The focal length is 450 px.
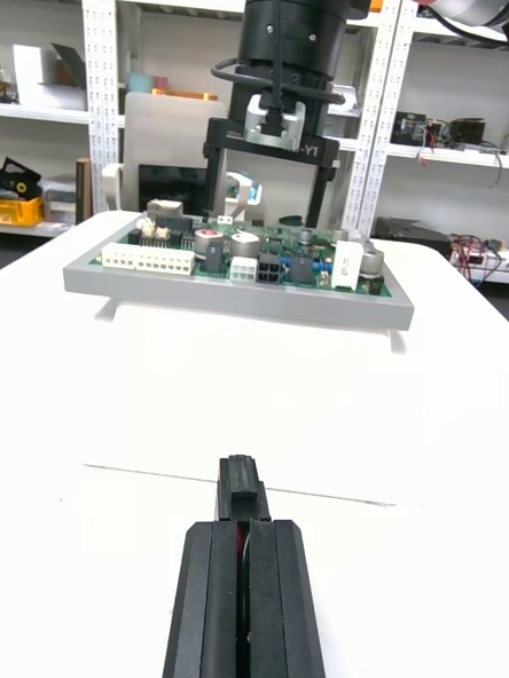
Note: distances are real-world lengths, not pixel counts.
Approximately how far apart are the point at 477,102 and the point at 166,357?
314.0cm

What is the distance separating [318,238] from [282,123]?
87 mm

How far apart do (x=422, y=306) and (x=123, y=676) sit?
598 millimetres

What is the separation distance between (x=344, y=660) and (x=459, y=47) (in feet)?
10.404

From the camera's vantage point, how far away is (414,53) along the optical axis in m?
2.544

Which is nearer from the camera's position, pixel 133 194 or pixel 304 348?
pixel 304 348

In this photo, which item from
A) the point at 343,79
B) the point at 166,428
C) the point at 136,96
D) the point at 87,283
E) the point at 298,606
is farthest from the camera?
the point at 343,79

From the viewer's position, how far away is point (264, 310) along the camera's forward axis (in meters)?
0.246

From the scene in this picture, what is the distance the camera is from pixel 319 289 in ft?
0.810

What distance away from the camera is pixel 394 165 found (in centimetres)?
271.7

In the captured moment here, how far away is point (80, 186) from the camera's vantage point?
239.9 centimetres

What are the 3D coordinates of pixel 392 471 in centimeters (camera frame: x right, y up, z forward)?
(9.4, -9.1, 30.8)

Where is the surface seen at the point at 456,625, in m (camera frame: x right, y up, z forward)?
(0.111, -0.158, 0.246)

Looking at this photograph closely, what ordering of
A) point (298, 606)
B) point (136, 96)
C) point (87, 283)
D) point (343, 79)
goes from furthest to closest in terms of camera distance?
point (343, 79)
point (136, 96)
point (87, 283)
point (298, 606)

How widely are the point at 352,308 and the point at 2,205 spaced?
284.7 centimetres

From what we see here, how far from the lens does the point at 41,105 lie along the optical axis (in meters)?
2.305

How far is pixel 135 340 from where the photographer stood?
0.900ft

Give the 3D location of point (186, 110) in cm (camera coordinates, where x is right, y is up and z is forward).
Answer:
(-27.9, 93.5, 181.1)

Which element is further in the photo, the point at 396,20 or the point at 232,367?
the point at 396,20

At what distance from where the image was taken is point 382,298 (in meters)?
0.245

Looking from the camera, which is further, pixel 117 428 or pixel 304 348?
pixel 117 428

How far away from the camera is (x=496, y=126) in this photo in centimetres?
273.8

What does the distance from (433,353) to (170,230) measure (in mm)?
360
